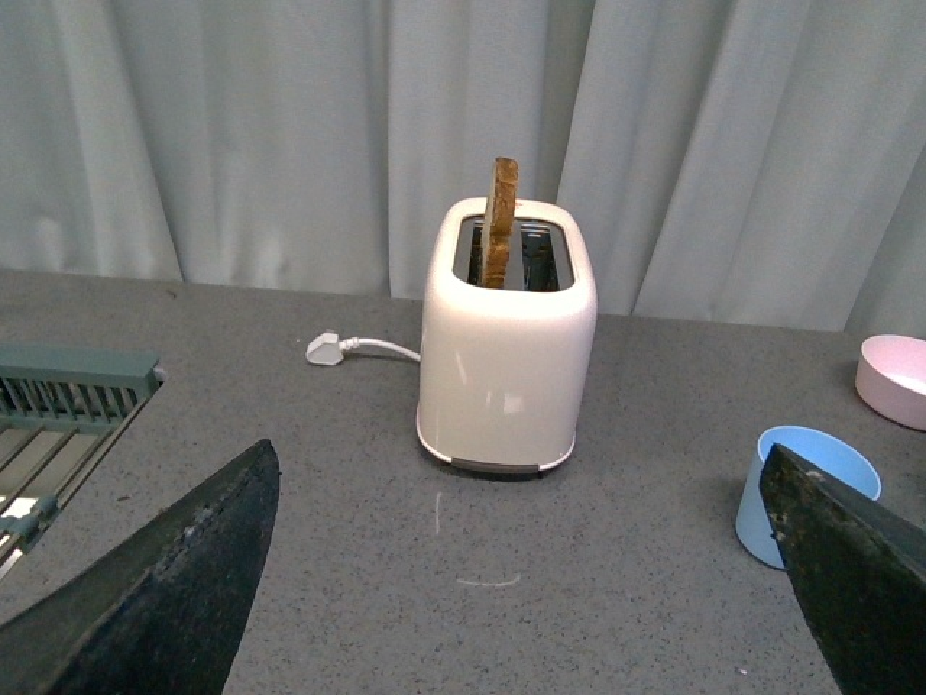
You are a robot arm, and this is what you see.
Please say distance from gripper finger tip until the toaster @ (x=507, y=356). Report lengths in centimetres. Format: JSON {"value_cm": 30.7}
